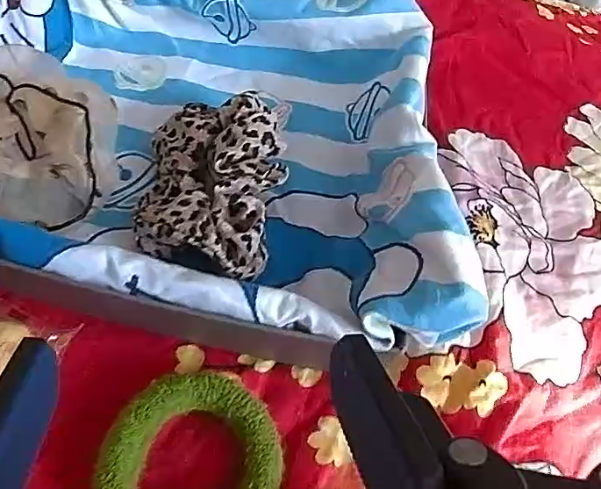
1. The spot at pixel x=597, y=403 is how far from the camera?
~23.8 cm
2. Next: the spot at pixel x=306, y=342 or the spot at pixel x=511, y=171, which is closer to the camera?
the spot at pixel x=306, y=342
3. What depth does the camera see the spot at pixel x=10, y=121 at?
~24.2 cm
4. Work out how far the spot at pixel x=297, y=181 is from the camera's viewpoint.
~29.0 cm
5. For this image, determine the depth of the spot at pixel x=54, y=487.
~18.9 cm
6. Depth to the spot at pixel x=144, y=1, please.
~32.9 cm
